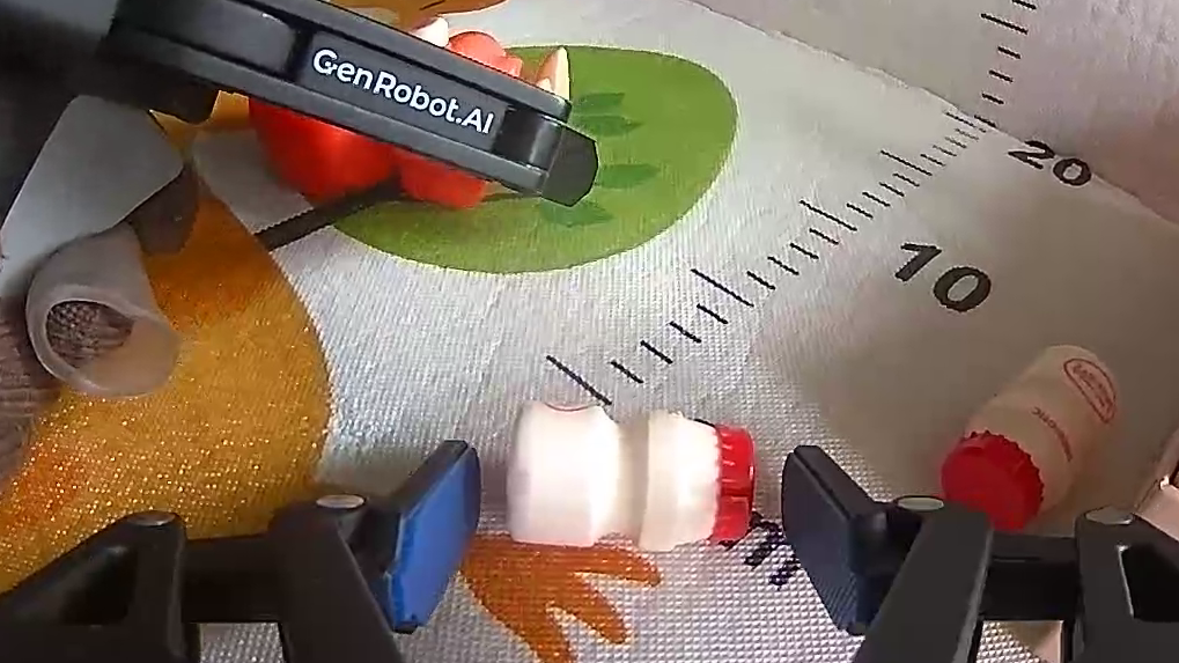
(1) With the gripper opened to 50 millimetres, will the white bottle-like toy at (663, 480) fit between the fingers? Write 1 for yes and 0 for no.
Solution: 1
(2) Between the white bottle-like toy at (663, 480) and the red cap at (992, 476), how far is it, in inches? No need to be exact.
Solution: I get 3 inches.
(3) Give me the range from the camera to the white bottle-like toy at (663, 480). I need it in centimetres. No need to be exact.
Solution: About 13 centimetres from the camera.
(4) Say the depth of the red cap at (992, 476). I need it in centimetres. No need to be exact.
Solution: 16 centimetres, roughly.
